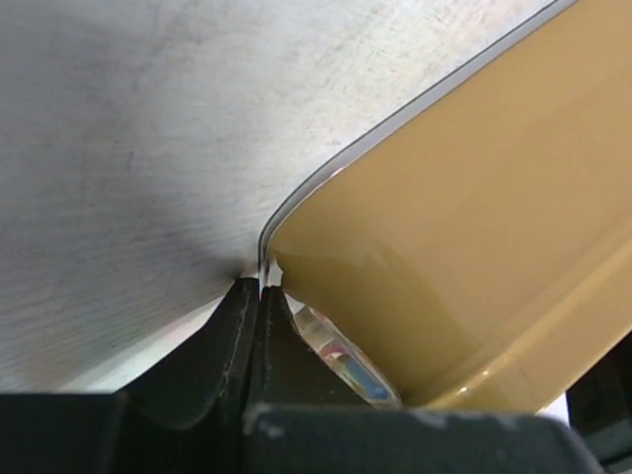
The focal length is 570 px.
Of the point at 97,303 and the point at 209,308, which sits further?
the point at 209,308

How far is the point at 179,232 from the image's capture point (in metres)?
0.084

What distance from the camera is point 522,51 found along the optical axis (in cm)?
12.0

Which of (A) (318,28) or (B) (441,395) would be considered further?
(B) (441,395)

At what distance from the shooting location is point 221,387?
0.079 m

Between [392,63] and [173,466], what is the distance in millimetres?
64

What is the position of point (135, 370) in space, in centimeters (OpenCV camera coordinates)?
(-4.8, 3.5, 14.8)

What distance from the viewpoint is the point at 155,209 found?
0.232ft

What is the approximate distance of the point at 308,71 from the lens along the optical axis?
6.7 cm

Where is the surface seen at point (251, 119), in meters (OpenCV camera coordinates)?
(-0.008, -0.014, 0.068)

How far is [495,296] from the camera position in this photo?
104mm

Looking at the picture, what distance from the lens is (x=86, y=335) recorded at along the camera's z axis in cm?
9.4

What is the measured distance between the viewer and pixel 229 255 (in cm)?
11.5

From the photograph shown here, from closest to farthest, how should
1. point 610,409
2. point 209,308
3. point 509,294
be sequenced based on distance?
point 509,294
point 209,308
point 610,409

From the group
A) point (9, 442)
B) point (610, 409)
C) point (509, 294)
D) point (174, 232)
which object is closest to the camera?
point (9, 442)

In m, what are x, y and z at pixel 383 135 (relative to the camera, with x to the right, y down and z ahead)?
(0.013, -0.020, 0.113)

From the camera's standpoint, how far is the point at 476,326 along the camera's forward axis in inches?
4.01

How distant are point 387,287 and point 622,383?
4.94 inches

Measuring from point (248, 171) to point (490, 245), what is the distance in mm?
50

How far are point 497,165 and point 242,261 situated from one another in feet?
0.188

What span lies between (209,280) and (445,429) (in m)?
0.094

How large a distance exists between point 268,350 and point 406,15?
5.6cm

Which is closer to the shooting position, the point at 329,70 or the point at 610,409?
the point at 329,70
